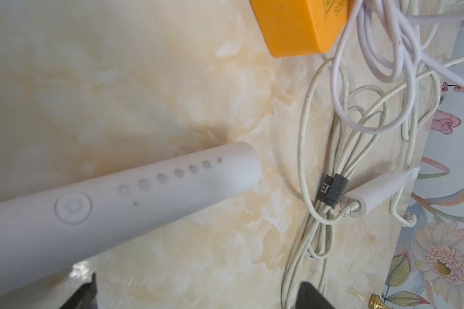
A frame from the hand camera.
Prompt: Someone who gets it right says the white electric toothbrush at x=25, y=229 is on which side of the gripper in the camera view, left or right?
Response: Left

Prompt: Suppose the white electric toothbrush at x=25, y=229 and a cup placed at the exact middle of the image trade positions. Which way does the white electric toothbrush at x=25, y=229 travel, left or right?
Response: Right

